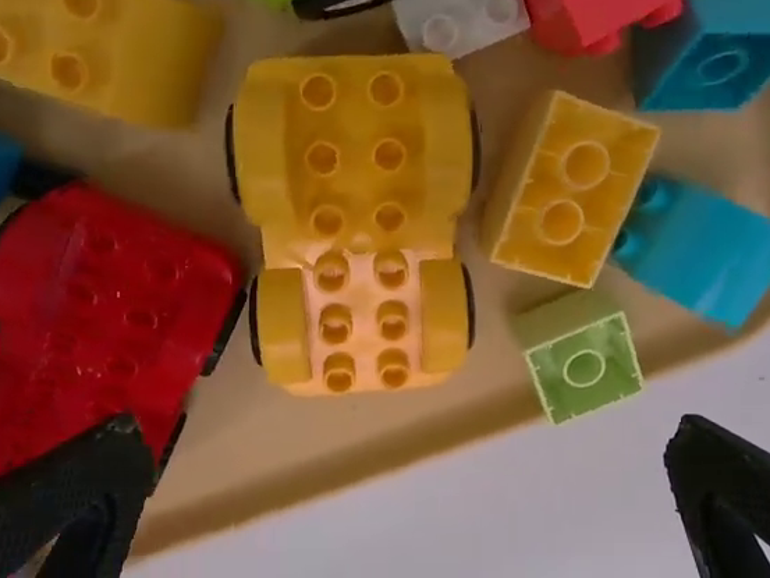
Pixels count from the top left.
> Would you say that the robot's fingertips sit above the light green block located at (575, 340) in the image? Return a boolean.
false
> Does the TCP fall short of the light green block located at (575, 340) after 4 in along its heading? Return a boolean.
false
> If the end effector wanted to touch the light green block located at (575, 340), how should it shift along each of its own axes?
2.1 in right; 1.0 in down; 2.6 in forward
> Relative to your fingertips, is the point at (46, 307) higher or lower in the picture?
higher
